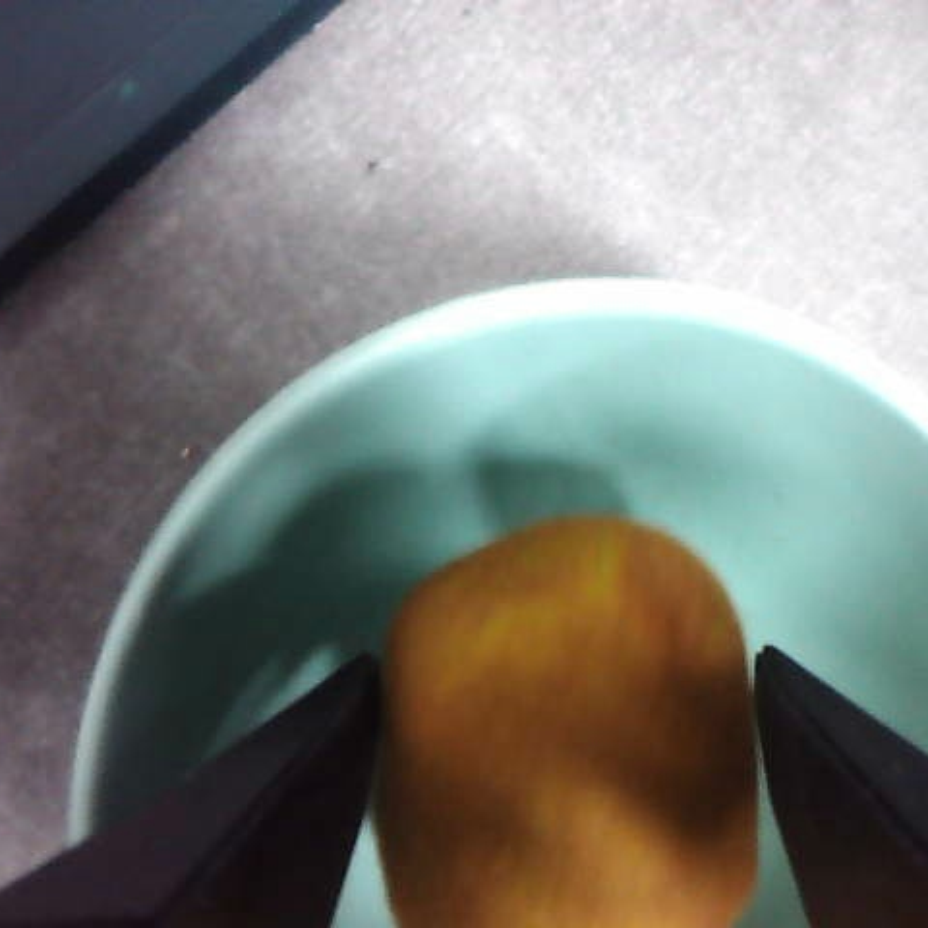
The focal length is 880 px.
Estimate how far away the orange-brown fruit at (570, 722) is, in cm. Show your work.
Real size ≈ 4.6 cm
Edges: (387, 722), (751, 722)
Size in the image = 751 − 387 = 364 px
Distance = focal length × real size / size in the image = 880 × 4.6 / 364 = 11.1 cm
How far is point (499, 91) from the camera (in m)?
0.16
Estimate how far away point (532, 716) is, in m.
0.10
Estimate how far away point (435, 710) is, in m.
0.11
